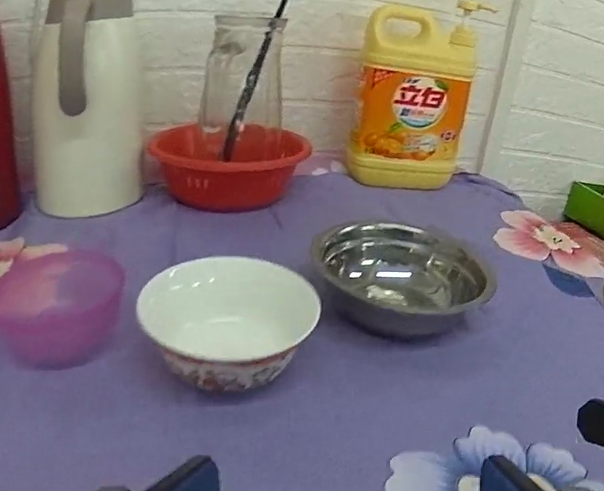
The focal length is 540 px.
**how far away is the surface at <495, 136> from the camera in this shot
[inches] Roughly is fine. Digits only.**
33

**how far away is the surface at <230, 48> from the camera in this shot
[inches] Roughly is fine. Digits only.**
21

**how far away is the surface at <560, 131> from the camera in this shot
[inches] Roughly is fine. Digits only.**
34

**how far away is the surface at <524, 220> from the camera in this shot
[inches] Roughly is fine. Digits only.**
25

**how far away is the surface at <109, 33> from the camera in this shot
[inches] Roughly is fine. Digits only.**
19

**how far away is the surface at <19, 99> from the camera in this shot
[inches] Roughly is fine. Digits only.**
24

